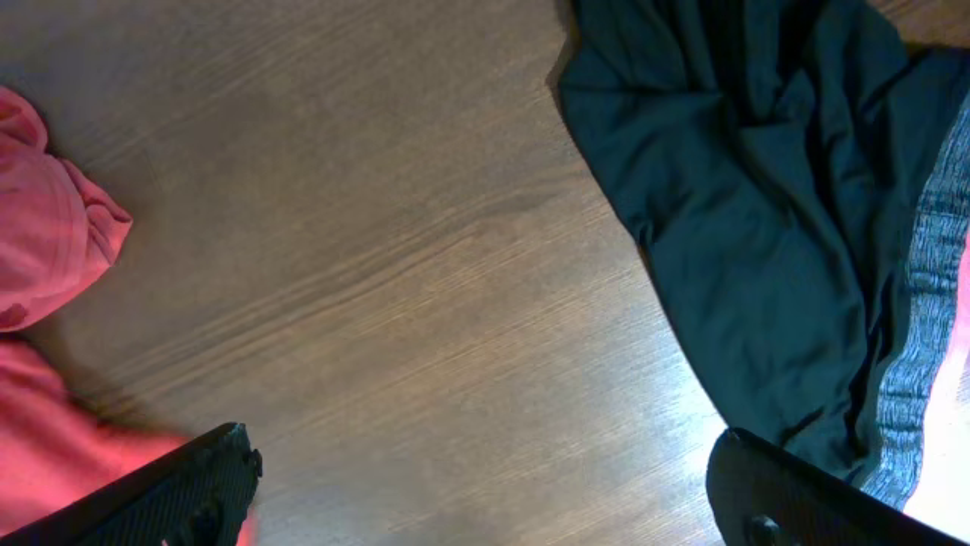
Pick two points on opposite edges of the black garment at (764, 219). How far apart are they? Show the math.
Real size ≈ 21.1 cm
Edge pixels: (596, 178), (907, 254)
Apparent size = √((907 - 596)² + (254 - 178)²) = 320 px
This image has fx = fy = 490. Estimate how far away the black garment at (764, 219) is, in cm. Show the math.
Depth = focal length × real size / apparent size = 490 × 21.1 / 320 = 32.3 cm
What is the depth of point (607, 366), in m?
0.367
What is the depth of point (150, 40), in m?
0.359
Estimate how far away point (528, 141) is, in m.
0.354
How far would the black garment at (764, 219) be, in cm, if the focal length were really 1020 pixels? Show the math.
Depth = focal length × real size / apparent size = 1020 × 21.1 / 320 = 67.3 cm
